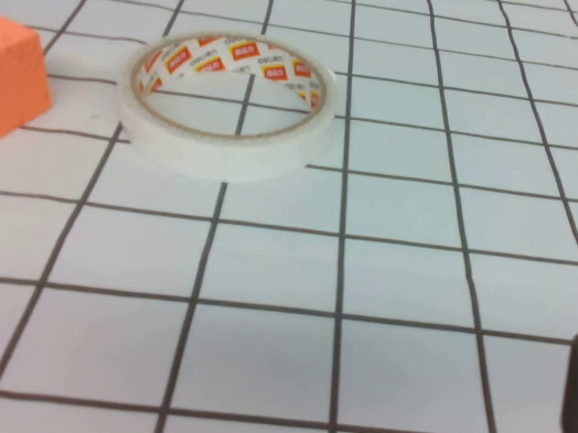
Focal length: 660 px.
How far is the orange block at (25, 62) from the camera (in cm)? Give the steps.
Actual size ≈ 4.4 cm
Edges: (25, 26), (25, 123)
Size in the image = 123 - 26 = 97 px
Depth = focal length · actual size / size in the image = 660 · 4.4 / 97 = 29.9 cm
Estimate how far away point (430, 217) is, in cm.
31.0
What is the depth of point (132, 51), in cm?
37.2
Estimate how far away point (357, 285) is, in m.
0.272
